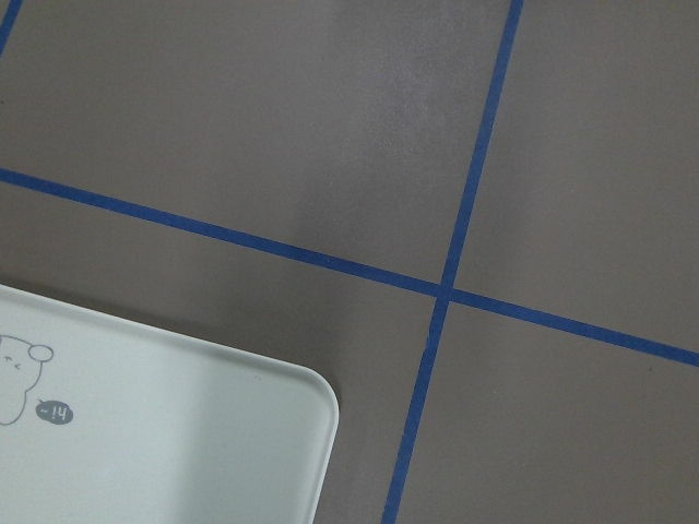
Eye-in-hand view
[request] What depth would a depth sensor at the camera report for the spot at pixel (296, 462)? In centimeters, please.
[reply] 37.1 cm
[request] What depth would a depth sensor at the camera report for the spot at pixel (685, 353)? In centimeters, please.
[reply] 38.3 cm
[request] What depth would a depth sensor at the camera report for the spot at pixel (691, 418)? In centimeters, please.
[reply] 37.7 cm
[request] What depth would a depth sensor at the camera report for the spot at pixel (628, 423)? In centimeters, please.
[reply] 37.7 cm
[request] What depth would a depth sensor at the camera report for the spot at pixel (301, 249)? In centimeters, please.
[reply] 39.2 cm
[request] What depth would a depth sensor at the camera report for the spot at pixel (105, 297)? In centimeters, please.
[reply] 38.7 cm
[request] How far is the spot at pixel (691, 418) located from the spot at pixel (296, 462)? In centimeters, please.
[reply] 29.8 cm
